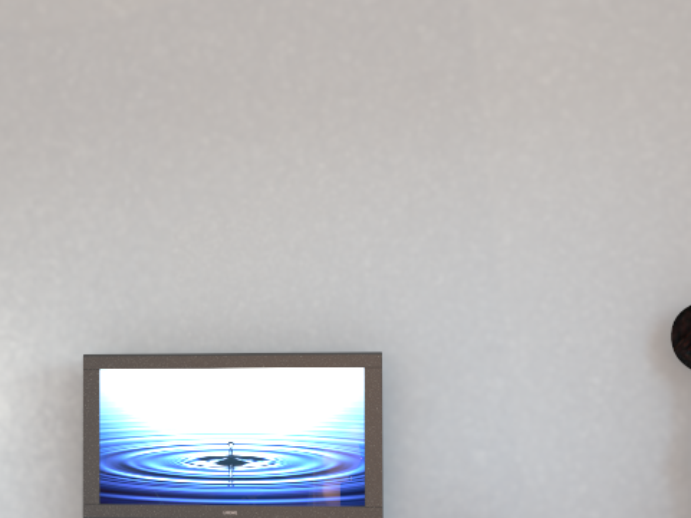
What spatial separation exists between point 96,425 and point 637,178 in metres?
2.69

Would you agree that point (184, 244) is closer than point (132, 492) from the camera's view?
No

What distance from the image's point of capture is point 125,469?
565 cm

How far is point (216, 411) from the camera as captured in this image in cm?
566

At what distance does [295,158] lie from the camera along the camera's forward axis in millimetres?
6024

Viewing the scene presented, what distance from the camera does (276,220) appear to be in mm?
5997

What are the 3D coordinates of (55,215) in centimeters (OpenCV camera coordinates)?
(-139, -21, 605)

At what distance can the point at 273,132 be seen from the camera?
238 inches

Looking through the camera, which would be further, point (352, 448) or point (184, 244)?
point (184, 244)

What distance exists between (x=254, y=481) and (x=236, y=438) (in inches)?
8.3

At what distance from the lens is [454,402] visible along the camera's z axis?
5860 millimetres

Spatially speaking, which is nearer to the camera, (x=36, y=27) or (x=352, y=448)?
(x=352, y=448)

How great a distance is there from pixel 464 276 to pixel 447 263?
0.10 meters

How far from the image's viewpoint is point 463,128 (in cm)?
600

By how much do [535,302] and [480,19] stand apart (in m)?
1.33

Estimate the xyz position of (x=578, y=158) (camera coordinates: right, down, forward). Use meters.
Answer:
(1.05, -0.45, 5.96)

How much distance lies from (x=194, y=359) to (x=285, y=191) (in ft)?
3.01

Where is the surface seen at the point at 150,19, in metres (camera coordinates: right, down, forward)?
(-0.94, -1.14, 6.14)

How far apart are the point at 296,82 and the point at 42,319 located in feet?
5.40

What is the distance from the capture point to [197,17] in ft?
20.1

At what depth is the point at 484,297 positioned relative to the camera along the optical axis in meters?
5.91
